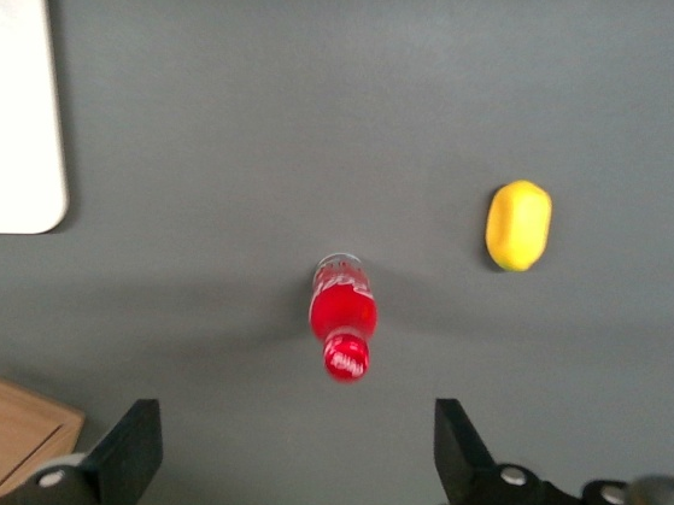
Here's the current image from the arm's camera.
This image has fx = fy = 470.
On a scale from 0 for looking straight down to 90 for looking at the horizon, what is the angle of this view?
13 degrees.
